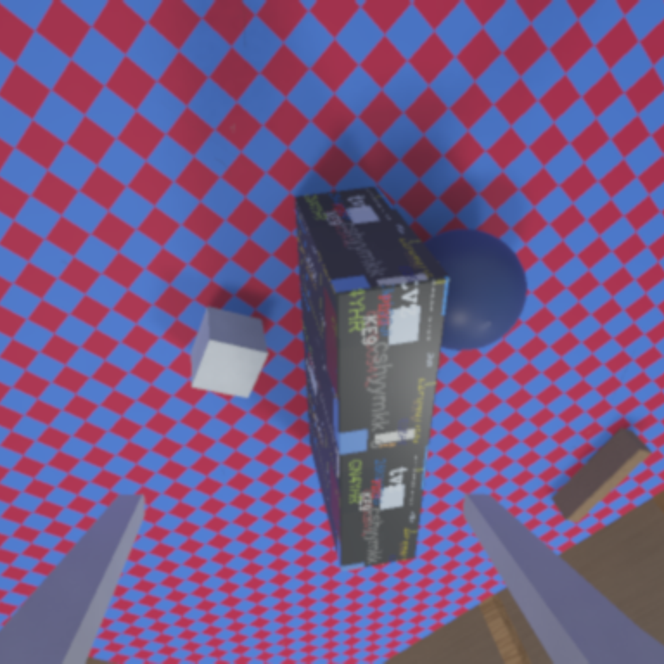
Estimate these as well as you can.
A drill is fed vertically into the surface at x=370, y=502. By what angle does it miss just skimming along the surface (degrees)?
90
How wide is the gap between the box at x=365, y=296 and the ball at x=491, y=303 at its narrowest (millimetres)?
5
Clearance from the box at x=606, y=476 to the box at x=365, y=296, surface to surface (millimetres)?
172
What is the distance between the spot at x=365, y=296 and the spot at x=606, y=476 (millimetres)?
301
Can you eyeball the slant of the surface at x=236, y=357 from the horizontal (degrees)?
1
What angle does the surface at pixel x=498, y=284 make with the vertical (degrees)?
54
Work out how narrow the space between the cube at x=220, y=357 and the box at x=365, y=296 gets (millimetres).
21
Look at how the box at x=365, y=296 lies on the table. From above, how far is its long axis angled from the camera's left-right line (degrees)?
89
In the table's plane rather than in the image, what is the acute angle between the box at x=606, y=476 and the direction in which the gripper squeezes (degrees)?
68
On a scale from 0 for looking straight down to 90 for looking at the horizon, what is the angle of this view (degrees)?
38
